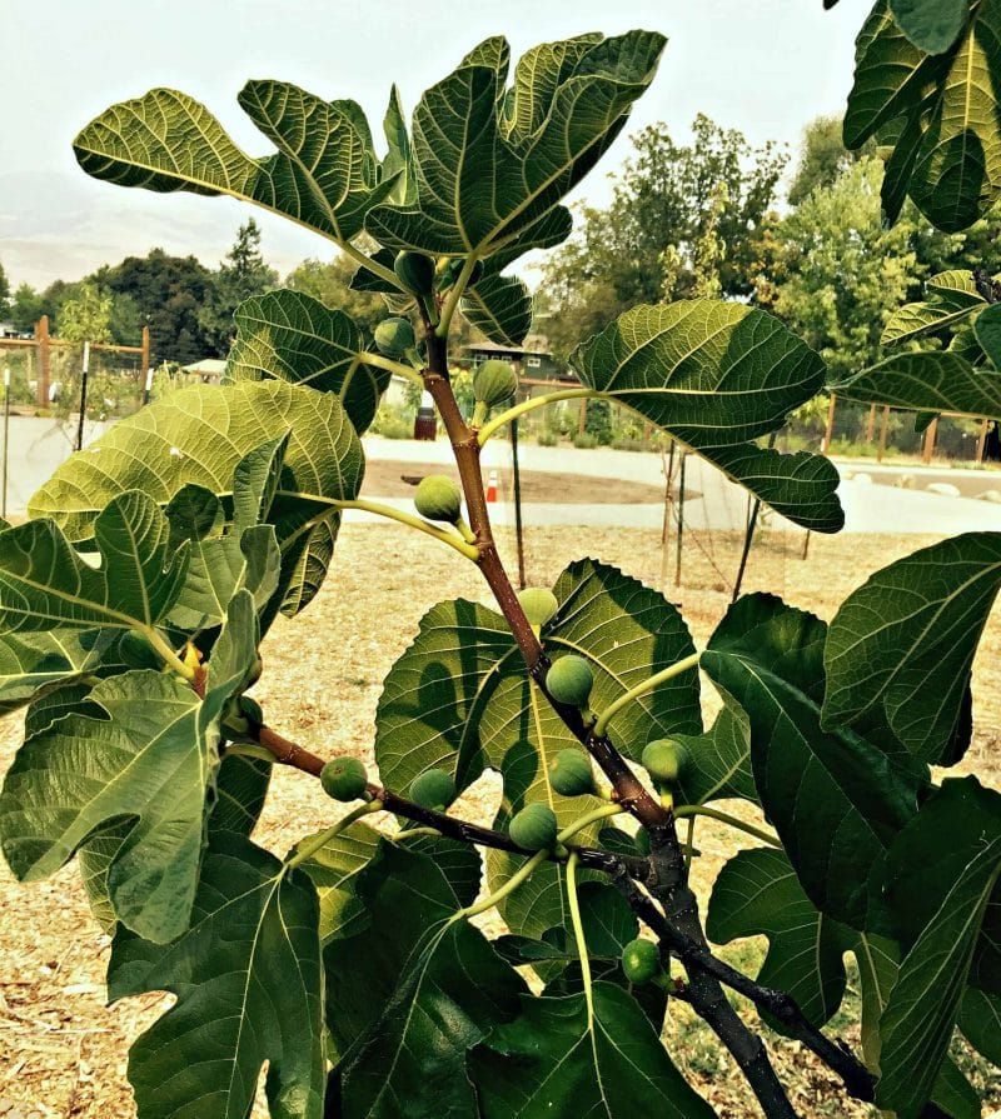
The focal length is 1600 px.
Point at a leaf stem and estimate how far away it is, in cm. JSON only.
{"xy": [579, 937], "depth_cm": 105.7}
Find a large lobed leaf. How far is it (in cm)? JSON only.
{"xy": [511, 714], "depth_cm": 128.2}
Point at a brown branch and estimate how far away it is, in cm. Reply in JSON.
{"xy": [511, 595], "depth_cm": 110.0}
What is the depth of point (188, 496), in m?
1.053
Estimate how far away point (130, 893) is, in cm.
85.3
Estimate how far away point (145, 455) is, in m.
1.076
